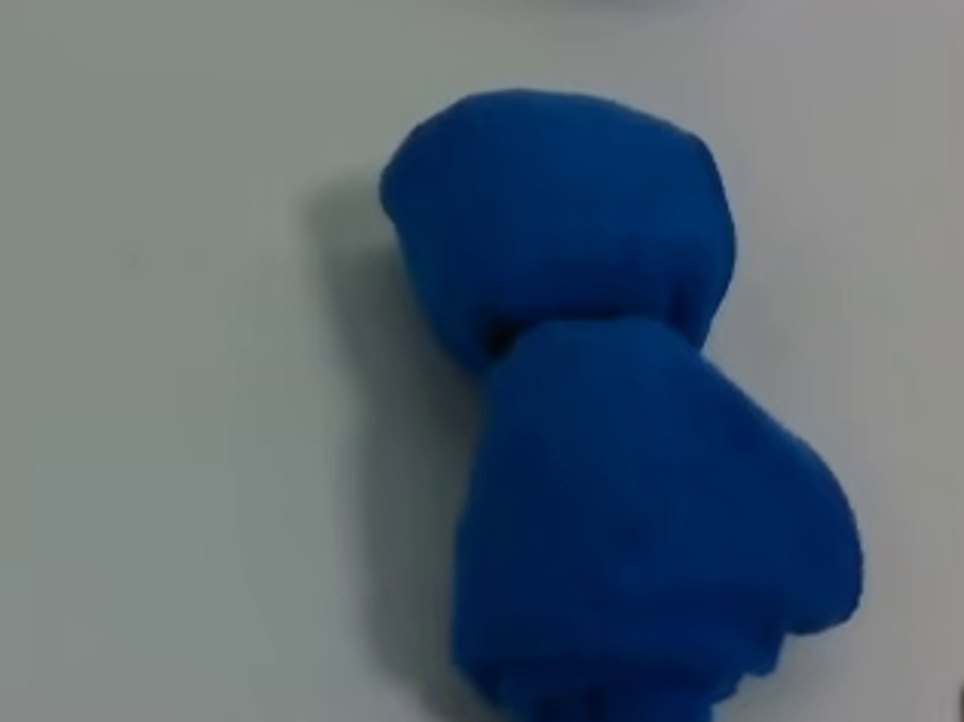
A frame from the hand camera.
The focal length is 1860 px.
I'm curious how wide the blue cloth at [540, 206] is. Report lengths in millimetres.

74

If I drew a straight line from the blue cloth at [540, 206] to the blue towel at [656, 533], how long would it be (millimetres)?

86

